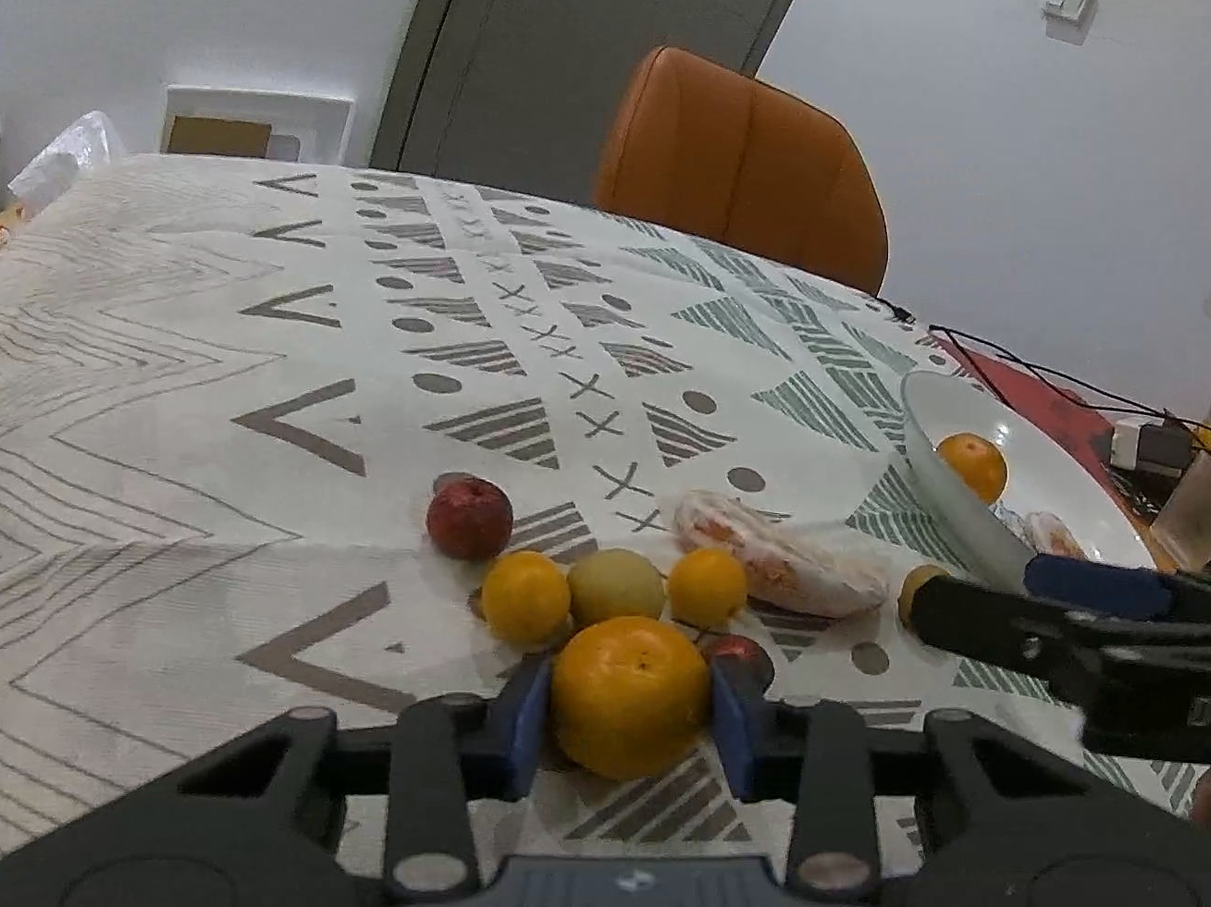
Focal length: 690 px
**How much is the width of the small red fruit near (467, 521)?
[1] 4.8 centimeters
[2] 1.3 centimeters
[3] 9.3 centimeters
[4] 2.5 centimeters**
[4]

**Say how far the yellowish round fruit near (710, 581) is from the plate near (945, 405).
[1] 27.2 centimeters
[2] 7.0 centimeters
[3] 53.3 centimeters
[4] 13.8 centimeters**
[1]

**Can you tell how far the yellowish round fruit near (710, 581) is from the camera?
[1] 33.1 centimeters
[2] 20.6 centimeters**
[2]

